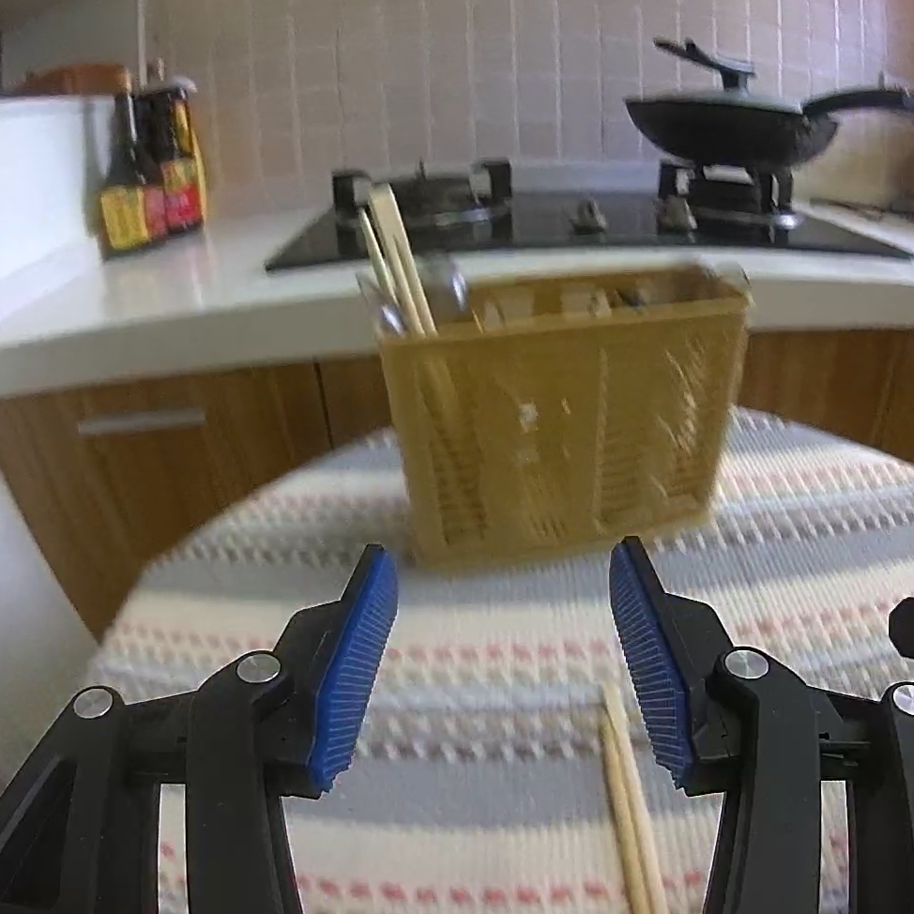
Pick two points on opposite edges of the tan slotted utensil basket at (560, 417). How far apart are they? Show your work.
Physical size ≈ 15.2 cm
Edge pixels: (556, 276), (596, 544)
Size in the image = √((596 − 556)² + (544 − 276)²) = 271 px
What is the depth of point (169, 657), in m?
0.258
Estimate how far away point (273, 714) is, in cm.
6.7
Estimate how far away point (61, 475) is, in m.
0.455
